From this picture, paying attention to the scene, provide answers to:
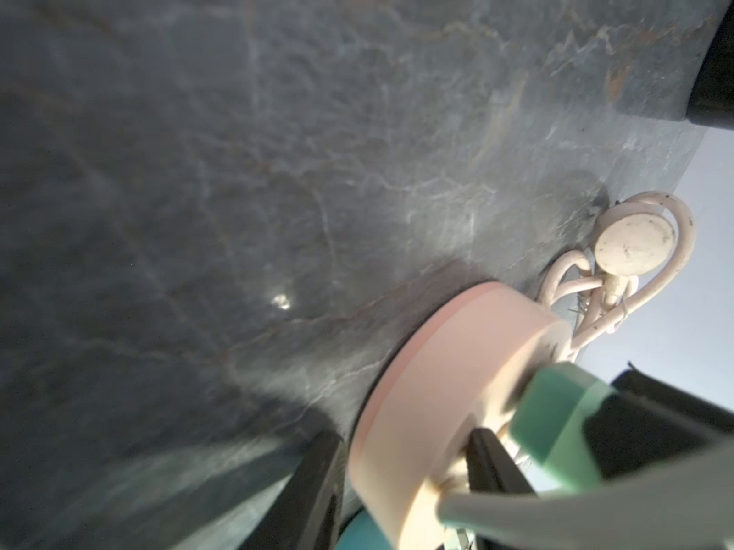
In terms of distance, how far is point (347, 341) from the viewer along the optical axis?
0.269 feet

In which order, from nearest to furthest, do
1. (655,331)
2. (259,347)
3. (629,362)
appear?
(259,347), (655,331), (629,362)

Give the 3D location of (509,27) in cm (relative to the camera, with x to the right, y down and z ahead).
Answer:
(3.3, -5.3, 6.7)

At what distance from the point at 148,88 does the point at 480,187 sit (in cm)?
7.6

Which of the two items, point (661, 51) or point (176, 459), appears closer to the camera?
point (176, 459)

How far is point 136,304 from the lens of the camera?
0.161 ft

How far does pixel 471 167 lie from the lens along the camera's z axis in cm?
8.1

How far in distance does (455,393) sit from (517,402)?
38 millimetres

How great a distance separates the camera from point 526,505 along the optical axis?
0.060m

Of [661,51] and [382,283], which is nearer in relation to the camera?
[382,283]

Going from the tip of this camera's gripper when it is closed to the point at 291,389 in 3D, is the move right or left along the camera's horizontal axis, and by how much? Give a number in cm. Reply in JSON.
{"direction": "left", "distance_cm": 2.8}

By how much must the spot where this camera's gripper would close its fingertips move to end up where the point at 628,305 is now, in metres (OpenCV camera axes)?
(0.146, -0.032, 0.074)

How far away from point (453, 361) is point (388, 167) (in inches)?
2.13

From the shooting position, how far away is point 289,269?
0.062 meters

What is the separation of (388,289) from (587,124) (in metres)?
0.105

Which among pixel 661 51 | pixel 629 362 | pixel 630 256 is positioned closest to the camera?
pixel 661 51

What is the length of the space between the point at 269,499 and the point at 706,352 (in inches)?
21.16

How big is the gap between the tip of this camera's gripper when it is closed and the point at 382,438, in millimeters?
8

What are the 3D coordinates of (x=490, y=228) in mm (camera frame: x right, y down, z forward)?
(42, -15, 101)

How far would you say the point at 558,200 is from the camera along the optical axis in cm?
12.6

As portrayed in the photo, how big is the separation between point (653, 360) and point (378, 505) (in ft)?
1.662

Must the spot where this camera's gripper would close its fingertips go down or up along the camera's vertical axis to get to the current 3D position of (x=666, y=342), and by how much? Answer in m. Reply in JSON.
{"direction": "down", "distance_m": 0.038}

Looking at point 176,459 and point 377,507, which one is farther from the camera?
point 377,507

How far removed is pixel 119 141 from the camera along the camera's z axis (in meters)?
0.041

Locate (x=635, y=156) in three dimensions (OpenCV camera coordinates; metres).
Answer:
(0.161, -0.067, 0.168)

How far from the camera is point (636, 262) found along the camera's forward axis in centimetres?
15.3

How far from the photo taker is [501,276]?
4.86 inches
